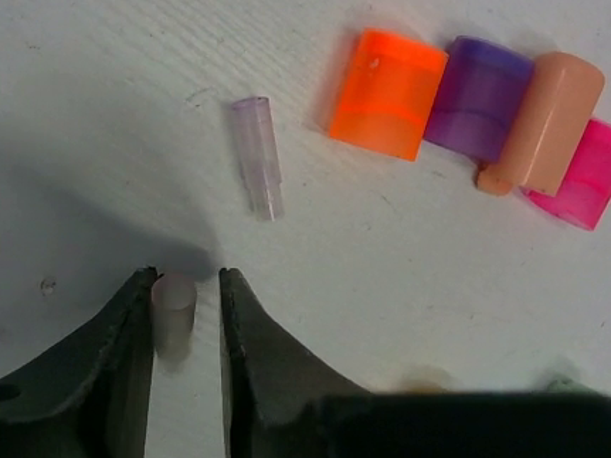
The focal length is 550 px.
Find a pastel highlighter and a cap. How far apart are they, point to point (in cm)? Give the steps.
Pastel highlighter: pixel (564, 88), depth: about 15.5 cm
Cap: pixel (394, 73), depth: about 14.3 cm
Offset in the image plane: about 5.2 cm
Depth offset = 15.5 - 14.3 = 1.2 cm
Total distance = sqrt(offset in the image plane^2 + depth offset^2) = sqrt(5.2^2 + 1.2^2) = 5.3 cm
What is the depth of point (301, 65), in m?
0.148
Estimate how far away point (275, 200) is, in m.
0.153
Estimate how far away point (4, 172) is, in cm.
13.3
